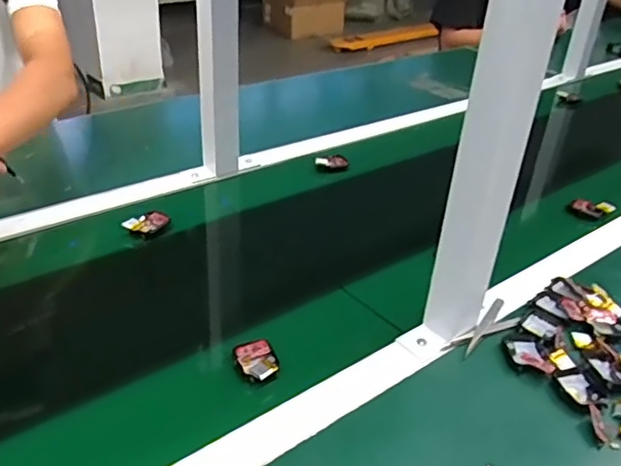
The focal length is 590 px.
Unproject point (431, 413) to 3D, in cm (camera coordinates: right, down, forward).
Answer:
(10.2, 15.3, 50.1)

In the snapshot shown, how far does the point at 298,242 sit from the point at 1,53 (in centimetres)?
55.2

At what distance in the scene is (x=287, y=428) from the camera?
0.50 metres

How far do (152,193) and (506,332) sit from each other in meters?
0.50

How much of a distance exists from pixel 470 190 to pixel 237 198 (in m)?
0.43

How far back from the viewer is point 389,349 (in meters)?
0.57

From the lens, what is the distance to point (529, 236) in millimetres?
1532

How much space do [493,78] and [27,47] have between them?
63.0cm

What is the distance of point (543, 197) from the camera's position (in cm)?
141.9

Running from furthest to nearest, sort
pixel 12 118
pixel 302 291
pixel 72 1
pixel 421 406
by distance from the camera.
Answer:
pixel 72 1, pixel 302 291, pixel 12 118, pixel 421 406

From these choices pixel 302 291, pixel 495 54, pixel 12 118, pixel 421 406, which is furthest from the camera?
pixel 302 291

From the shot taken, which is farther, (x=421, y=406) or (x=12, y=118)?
(x=12, y=118)

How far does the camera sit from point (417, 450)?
0.47 m

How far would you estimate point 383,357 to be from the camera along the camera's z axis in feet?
1.86

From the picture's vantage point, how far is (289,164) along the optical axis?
86.8cm

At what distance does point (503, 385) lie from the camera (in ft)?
1.76

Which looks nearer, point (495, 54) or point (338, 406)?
point (495, 54)

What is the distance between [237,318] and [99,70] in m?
1.97

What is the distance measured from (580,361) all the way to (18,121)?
0.66 metres

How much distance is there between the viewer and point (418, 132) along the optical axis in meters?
0.81

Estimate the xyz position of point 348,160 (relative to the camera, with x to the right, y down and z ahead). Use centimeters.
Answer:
(5.8, -11.0, 90.0)

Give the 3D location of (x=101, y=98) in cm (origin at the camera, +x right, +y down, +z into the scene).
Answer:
(-90.7, -58.6, 258.3)

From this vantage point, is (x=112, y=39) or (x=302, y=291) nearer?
(x=302, y=291)
